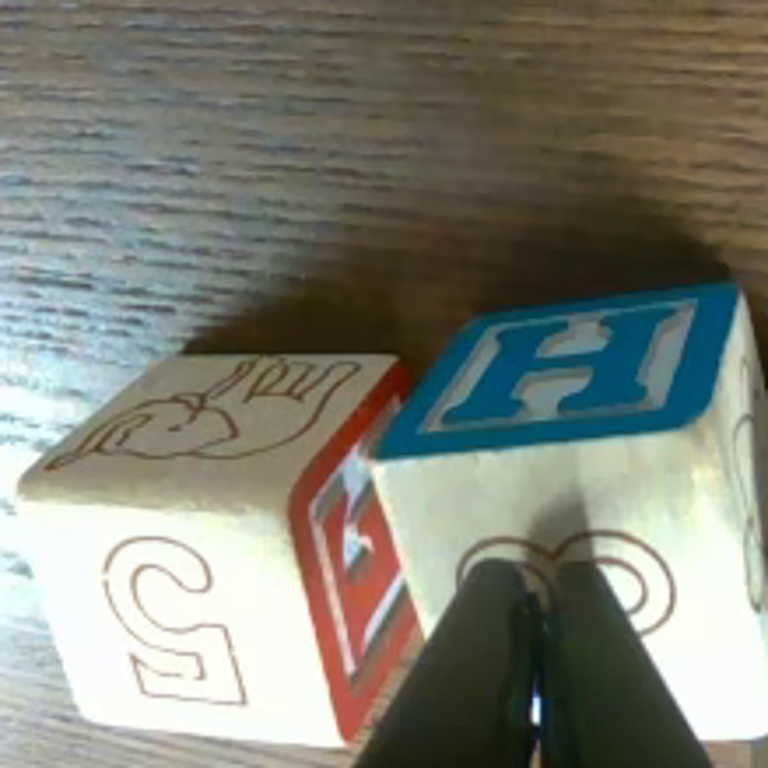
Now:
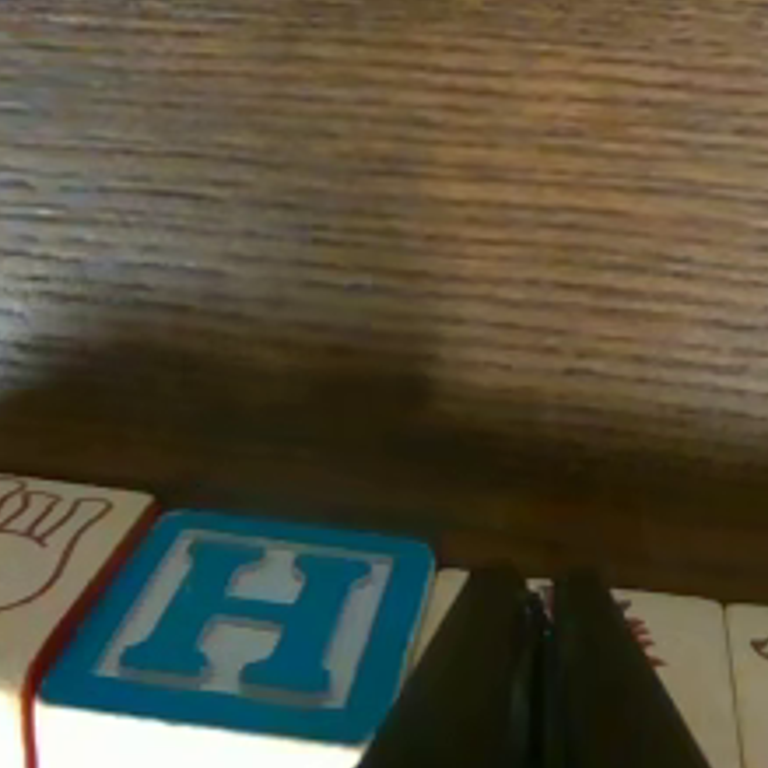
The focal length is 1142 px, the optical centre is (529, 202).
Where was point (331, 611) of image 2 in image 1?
moved
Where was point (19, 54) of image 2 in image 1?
out of view
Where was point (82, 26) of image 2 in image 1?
out of view
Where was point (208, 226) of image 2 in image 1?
out of view
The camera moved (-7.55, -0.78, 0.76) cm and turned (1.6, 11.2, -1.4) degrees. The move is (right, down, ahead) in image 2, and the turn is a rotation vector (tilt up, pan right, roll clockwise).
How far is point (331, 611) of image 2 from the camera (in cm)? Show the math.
Same point in image 1: it moved, so can't triangulate
Estimated depth ~ 10.8 cm
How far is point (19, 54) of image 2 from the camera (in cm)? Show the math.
Same point in image 1: out of view, so can't triangulate
Estimated depth ~ 11.0 cm
